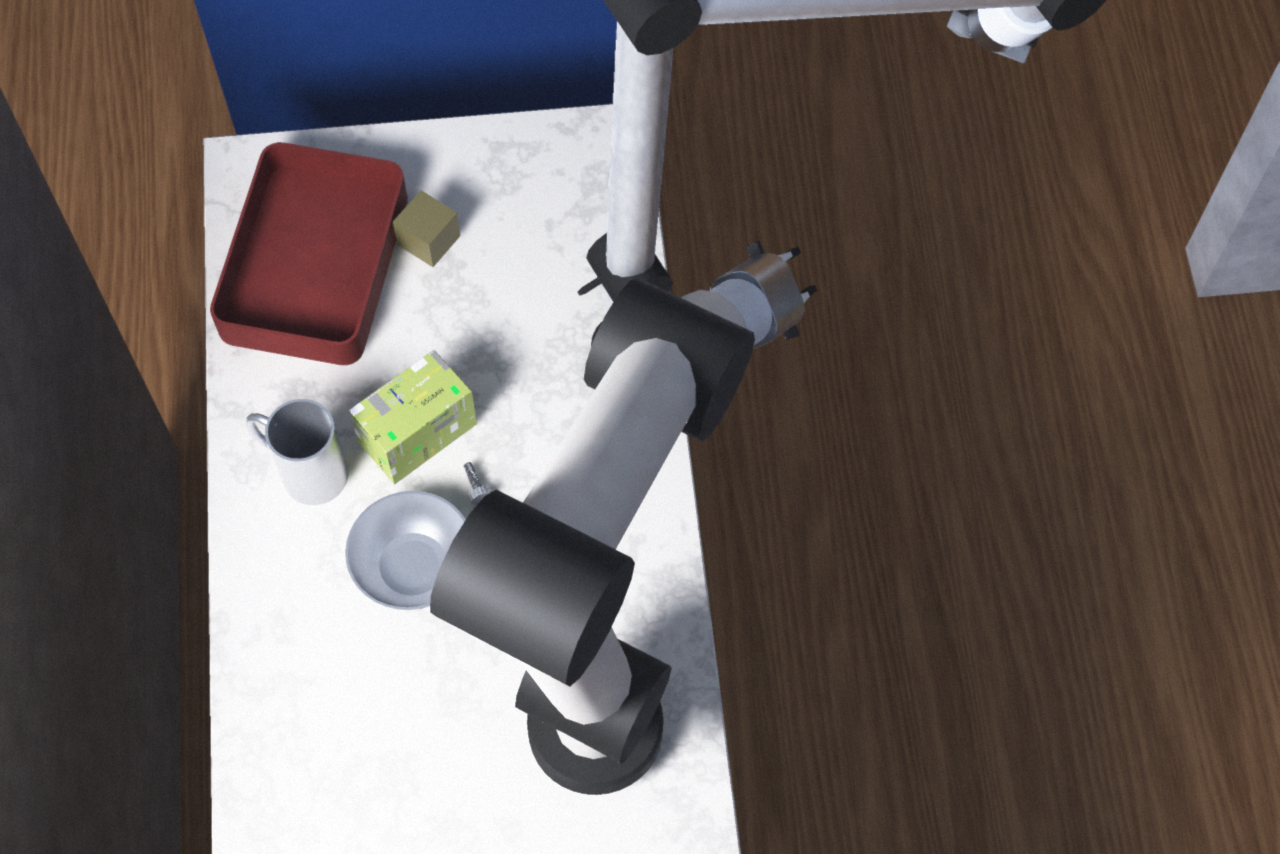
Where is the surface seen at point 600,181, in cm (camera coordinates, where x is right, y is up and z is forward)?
(-4.5, 28.0, 225.8)

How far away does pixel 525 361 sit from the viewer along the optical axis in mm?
2159

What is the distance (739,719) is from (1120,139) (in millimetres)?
1193

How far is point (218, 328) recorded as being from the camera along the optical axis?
2.14 m

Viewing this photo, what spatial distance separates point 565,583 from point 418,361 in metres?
0.73

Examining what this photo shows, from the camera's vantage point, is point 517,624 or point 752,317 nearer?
point 517,624

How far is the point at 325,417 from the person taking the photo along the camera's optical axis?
2.02 meters

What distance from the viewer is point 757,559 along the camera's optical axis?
9.731ft

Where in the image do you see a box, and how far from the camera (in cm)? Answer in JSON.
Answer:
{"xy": [414, 416], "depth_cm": 203.8}

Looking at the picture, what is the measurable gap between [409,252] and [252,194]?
0.18m

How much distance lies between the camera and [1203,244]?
3.11m

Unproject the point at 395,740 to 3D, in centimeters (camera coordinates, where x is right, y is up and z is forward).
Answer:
(-24.4, -31.3, 197.6)

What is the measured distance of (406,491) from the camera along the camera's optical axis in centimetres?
204.3

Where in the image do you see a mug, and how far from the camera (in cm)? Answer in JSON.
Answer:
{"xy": [299, 440], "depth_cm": 208.7}

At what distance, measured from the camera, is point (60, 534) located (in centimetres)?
225.8

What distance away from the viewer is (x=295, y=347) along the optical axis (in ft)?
7.01

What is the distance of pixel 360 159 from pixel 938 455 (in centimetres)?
118.2

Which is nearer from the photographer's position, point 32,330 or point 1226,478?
point 32,330

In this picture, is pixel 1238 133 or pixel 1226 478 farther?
pixel 1238 133
